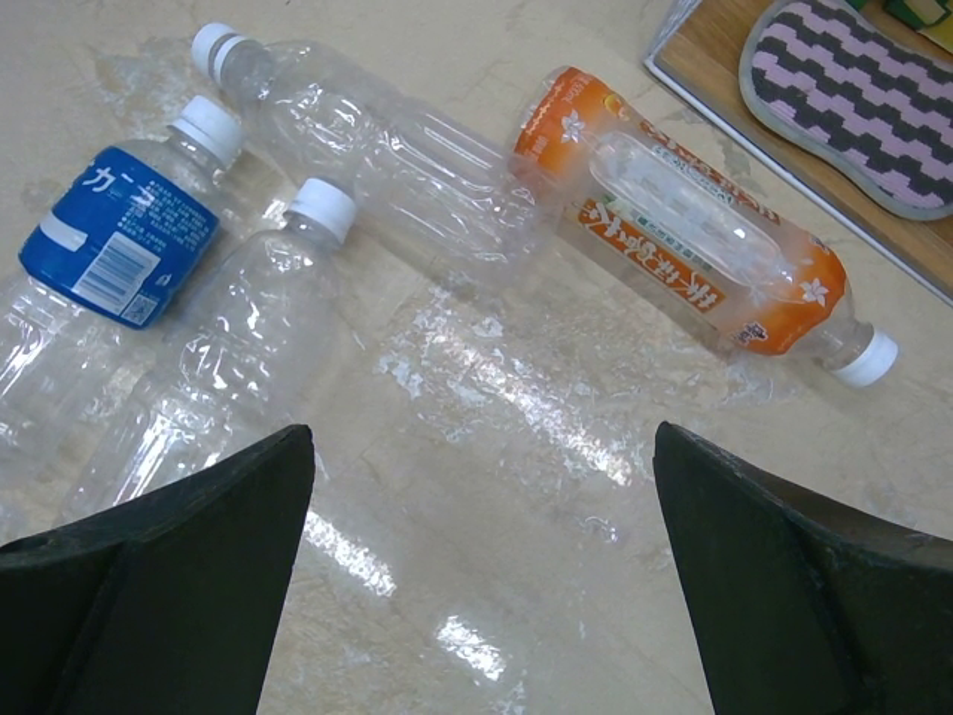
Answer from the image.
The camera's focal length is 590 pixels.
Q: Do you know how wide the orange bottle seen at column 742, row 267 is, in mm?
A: 58mm
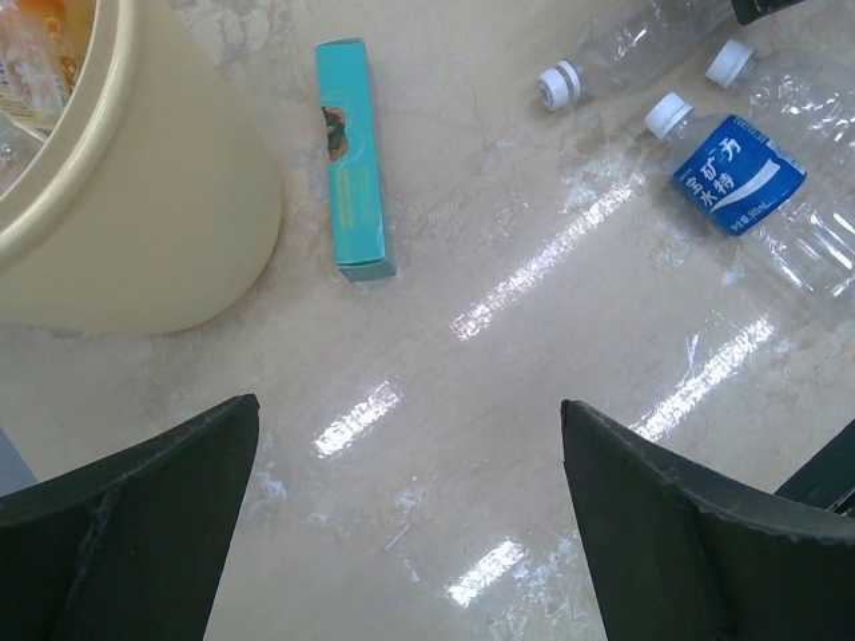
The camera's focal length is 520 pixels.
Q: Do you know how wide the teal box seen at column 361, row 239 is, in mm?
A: 37mm
